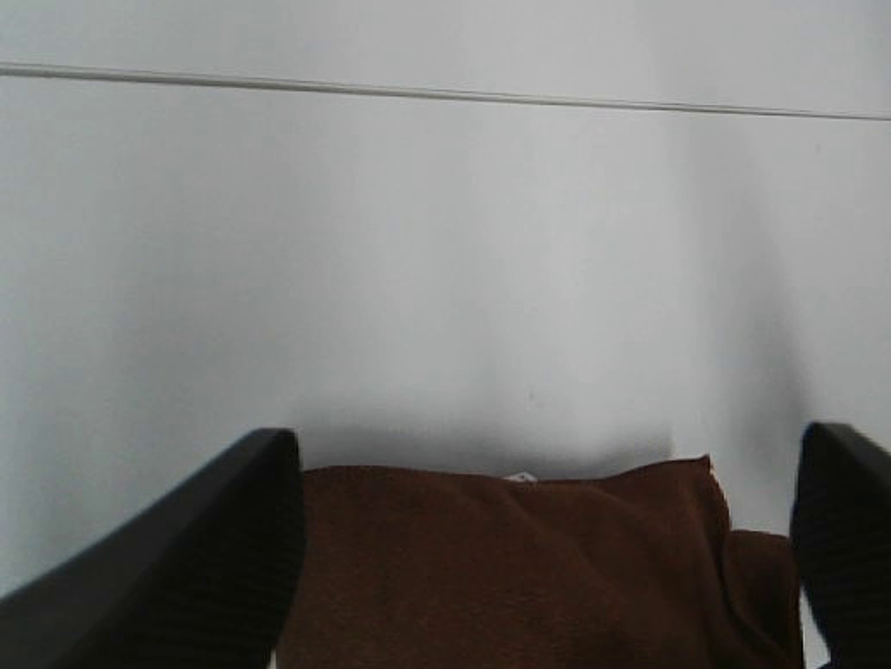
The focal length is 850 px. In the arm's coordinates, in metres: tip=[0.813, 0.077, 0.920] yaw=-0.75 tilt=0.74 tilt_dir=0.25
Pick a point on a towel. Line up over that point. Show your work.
Towel: at (517, 575)
Going straight down, the gripper lands at: (277, 476)
Offset right in the picture ≈ 0.066 m
Offset up in the picture ≈ -0.029 m
Picture right, in the arm's axes = (cos(yaw), sin(yaw)) = (cos(-0.75), sin(-0.75)) = (0.732, -0.682)
Picture up, in the arm's axes = (-sin(yaw), cos(yaw)) = (0.682, 0.732)
Move = offset right · picture right + offset up · picture up = 0.066 · (0.732, -0.682) + (-0.029) · (0.682, 0.732) = (0.029, -0.066) m
New position = tip + move = (0.813, 0.077) + (0.029, -0.066) = (0.842, 0.011) m
Length of the move = √(0.029² + (-0.066)²) = 0.072 m
Already lined up (within 0.02 m)? 0.072 ≥ 0.02, so no
